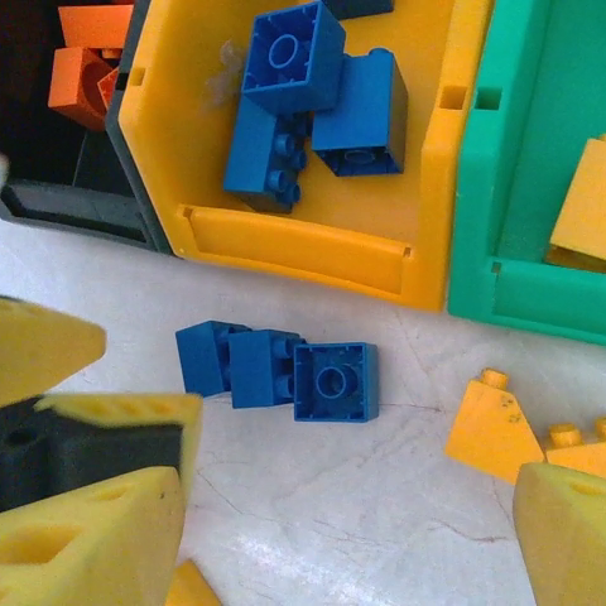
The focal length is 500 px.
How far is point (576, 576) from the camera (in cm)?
7.0
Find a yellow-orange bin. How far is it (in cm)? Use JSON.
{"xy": [388, 264], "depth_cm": 17.6}
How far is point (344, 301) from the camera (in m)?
0.227
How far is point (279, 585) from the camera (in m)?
0.222
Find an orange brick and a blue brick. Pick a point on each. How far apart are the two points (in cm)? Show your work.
Orange brick: pixel (80, 68), depth ≈ 25.2 cm
Blue brick: pixel (335, 375), depth ≈ 20.9 cm
Offset across the image ≈ 20.0 cm
Depth offset = 25.2 - 20.9 = 4.3 cm
Distance = sqrt(offset across the image^2 + depth offset^2) = sqrt(20.0^2 + 4.3^2) = 20.5 cm
